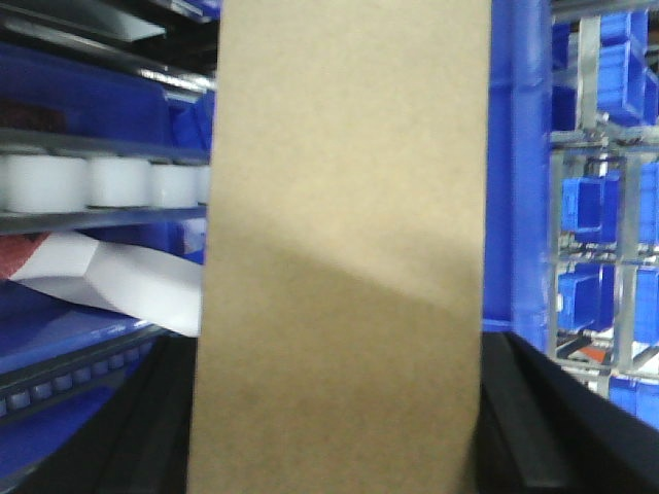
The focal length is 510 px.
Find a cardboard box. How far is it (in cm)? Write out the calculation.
Position in the image: (345, 258)
Edge pixels: (208, 242), (483, 252)
Size in pixels = √((483 - 208)² + (252 - 242)²) = 275 px
Actual size ≈ 5.0 cm
Depth = focal length × actual size / size in pixels = 510 × 5.0 / 275 = 9.3 cm
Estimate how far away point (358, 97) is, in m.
0.094
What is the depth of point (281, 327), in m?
0.091
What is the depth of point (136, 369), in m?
0.096
